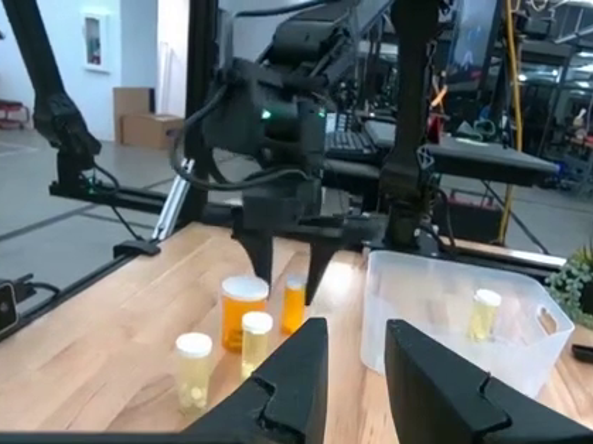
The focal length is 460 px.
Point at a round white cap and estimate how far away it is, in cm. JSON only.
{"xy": [246, 289], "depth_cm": 43.9}
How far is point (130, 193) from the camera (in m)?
0.831
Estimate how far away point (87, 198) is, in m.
0.833
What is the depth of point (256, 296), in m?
0.433
